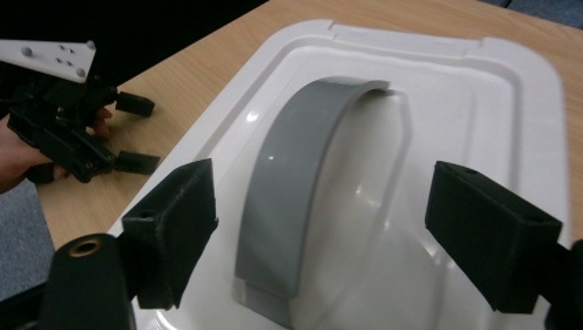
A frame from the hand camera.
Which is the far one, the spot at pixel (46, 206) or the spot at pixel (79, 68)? It would be the spot at pixel (46, 206).
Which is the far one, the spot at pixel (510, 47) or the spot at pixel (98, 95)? It would be the spot at pixel (98, 95).
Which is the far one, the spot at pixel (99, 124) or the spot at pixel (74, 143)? It would be the spot at pixel (99, 124).
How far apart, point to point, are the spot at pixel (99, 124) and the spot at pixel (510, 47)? 382 mm
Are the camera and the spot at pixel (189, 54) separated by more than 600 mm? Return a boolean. False
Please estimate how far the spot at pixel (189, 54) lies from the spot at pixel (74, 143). Around 234 mm, point to point.
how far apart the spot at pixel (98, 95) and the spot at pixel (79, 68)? Straight line: 76 mm.
